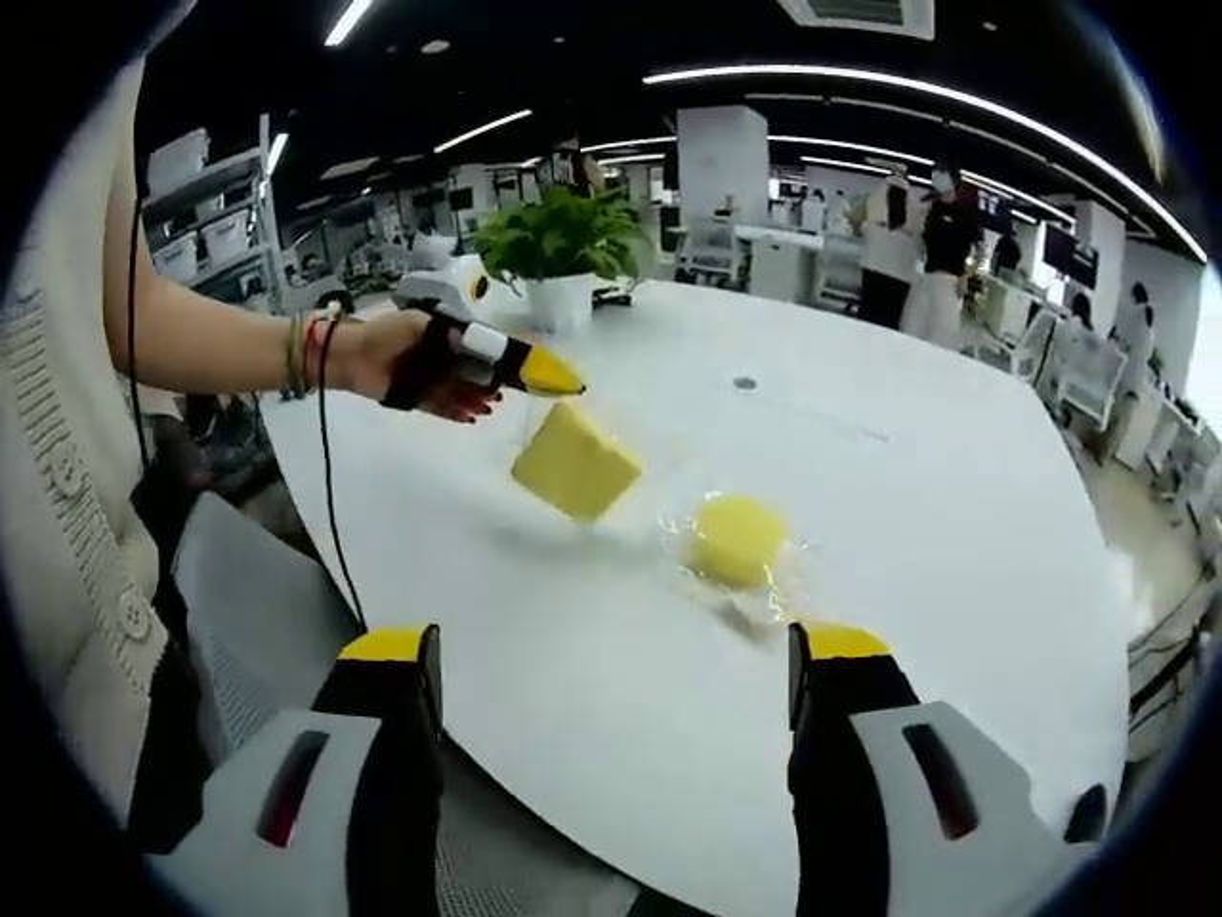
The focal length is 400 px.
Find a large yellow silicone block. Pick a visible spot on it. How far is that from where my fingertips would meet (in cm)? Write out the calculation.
Where the fingertips would meet: pixel (647, 618), depth ≈ 12.8 cm
Large yellow silicone block: pixel (569, 467), depth ≈ 31.9 cm
Forward = object depth - fingertip depth = 31.9 - 12.8 = 19.1 cm
Right of the fingertips ≈ -4.6 cm
Down from the fingertips ≈ -4.5 cm
Total distance = sqrt(forward^2 + right^2 + down^2) = sqrt(19.1^2 + (-4.6)^2 + (-4.5)^2) = 20.2 cm
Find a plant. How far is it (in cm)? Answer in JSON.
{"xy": [569, 234], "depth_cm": 72.5}
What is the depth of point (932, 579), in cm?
29.0
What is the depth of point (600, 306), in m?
1.036
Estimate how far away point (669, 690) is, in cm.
25.5
